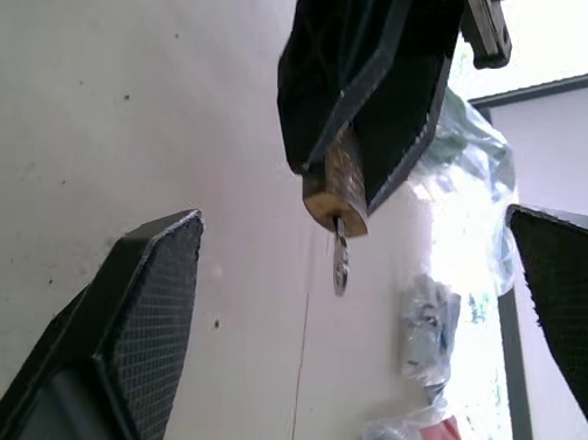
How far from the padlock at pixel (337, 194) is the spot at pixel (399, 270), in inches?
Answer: I get 16.2 inches.
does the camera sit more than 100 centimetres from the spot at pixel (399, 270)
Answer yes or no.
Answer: No.
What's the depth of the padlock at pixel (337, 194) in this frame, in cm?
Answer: Its depth is about 10.5 centimetres.
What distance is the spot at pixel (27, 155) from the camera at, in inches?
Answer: The camera is 5.8 inches from the spot at pixel (27, 155).
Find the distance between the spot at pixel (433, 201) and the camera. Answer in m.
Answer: I'd estimate 0.598 metres.
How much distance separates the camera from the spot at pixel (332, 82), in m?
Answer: Somewhere near 0.096 metres.
